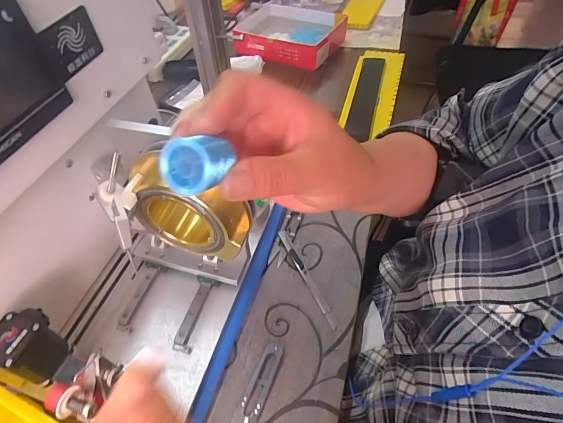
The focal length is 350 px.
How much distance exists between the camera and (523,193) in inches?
9.22

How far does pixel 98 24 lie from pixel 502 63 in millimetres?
1116

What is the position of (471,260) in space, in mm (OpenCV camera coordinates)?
(128, 34, 244)

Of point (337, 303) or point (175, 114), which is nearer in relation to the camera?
point (337, 303)

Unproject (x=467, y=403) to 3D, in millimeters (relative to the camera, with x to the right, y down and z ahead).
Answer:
(105, 109, 203)

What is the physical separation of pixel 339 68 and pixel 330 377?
0.596 metres

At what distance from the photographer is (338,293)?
1.372ft

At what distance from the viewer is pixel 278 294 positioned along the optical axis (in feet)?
1.369

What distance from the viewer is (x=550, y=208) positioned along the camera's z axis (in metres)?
0.216

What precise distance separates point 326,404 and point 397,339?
0.389 feet

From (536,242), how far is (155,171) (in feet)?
0.915

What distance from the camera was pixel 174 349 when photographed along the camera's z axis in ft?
1.175

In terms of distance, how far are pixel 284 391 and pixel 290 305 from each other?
0.093 metres

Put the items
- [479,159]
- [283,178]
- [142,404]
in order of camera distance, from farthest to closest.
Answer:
1. [479,159]
2. [283,178]
3. [142,404]

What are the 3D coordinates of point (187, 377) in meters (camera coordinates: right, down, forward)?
(-0.095, 0.166, 0.339)

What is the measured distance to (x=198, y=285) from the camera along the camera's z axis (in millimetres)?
407

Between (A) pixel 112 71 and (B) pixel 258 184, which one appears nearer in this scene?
(B) pixel 258 184

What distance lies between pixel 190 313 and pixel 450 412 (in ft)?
0.857

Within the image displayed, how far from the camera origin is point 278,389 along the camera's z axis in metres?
0.350

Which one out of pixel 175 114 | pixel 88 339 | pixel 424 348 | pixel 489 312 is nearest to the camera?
pixel 489 312

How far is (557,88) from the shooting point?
9.14 inches

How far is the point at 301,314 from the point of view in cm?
40.3

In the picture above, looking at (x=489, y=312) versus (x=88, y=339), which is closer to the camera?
(x=489, y=312)
